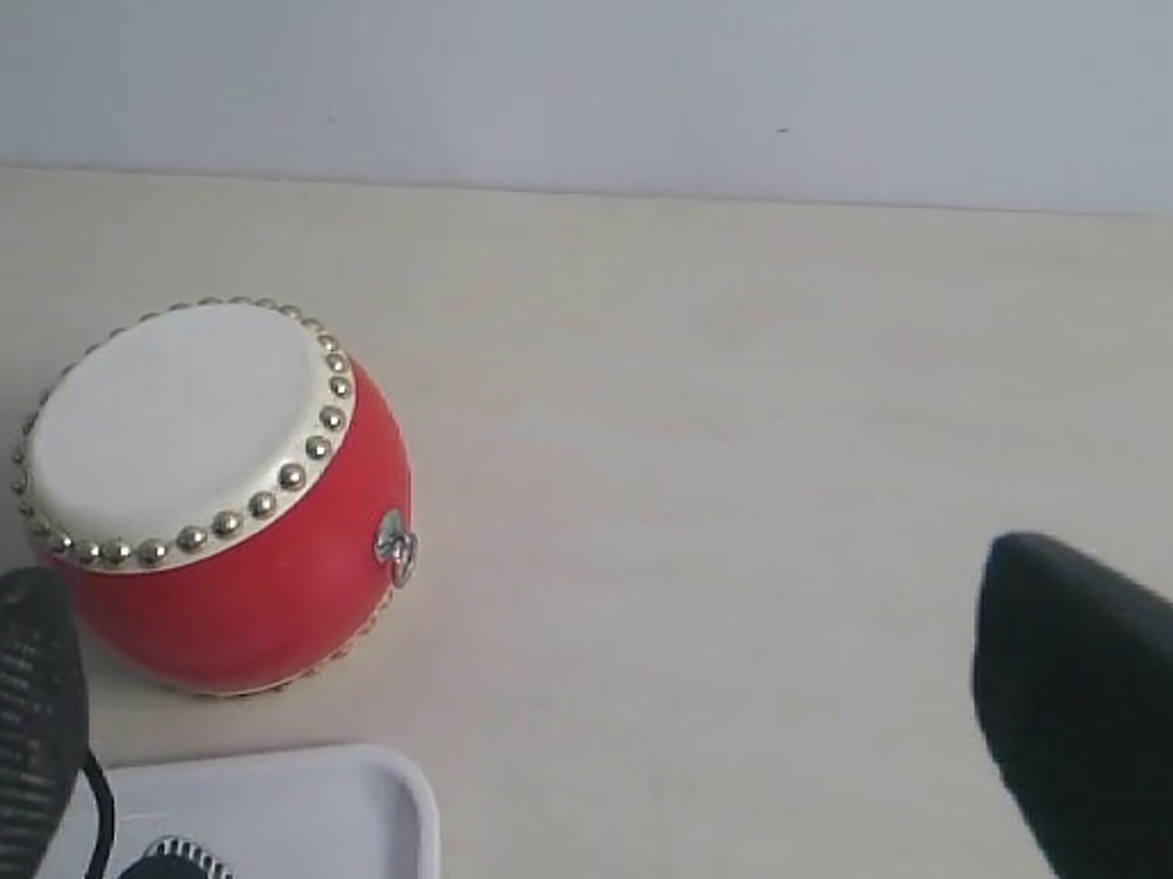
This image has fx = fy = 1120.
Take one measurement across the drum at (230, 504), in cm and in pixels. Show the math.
Physical span ~ 14.9 cm
Edge pixels: (113, 333), (335, 657)
Apparent span = sqrt((335 - 113)**2 + (657 - 333)**2) = 393 px
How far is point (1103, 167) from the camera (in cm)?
53.3
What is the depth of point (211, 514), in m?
0.367
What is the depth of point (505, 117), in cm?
60.8
